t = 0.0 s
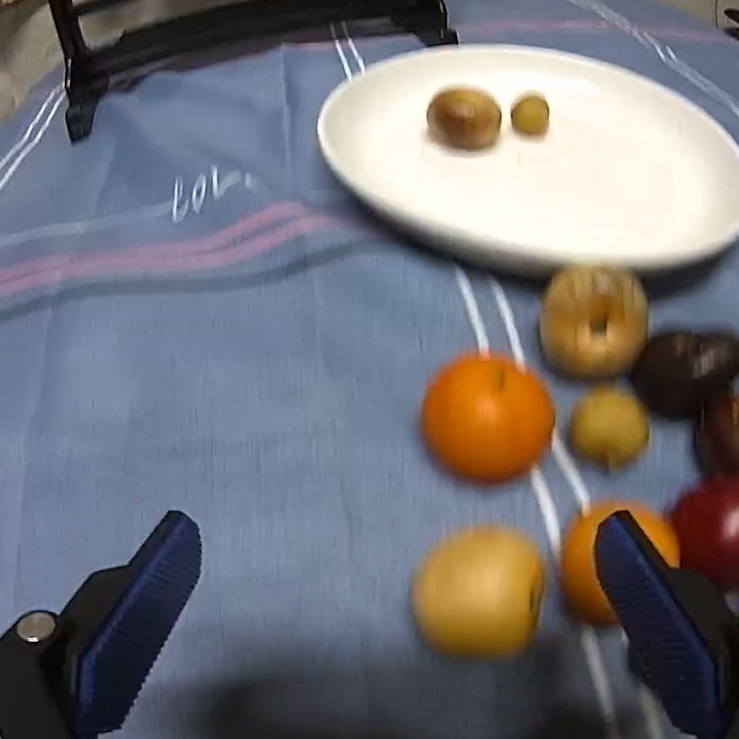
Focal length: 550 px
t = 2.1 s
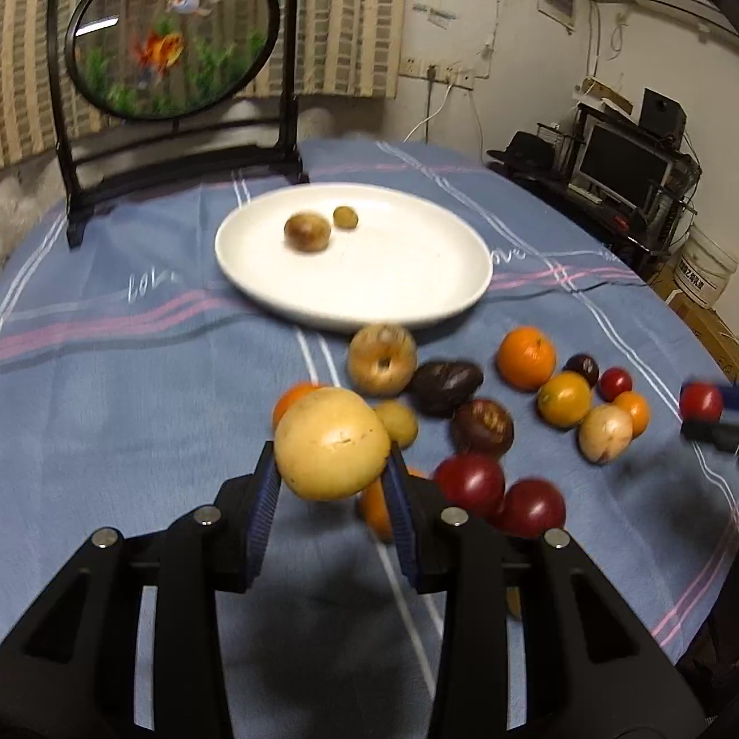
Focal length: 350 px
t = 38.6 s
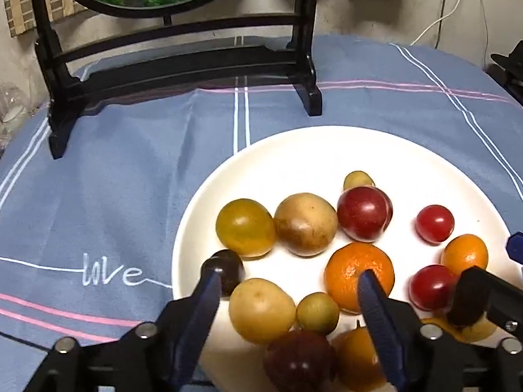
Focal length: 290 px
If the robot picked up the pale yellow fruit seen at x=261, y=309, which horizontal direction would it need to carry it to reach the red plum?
Right

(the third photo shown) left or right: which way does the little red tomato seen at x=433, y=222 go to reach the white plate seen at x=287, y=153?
Left

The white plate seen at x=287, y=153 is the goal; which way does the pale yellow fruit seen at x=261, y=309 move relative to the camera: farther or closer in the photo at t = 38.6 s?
Farther

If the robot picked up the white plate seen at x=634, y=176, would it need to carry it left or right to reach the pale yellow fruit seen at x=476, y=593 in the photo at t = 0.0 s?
Left

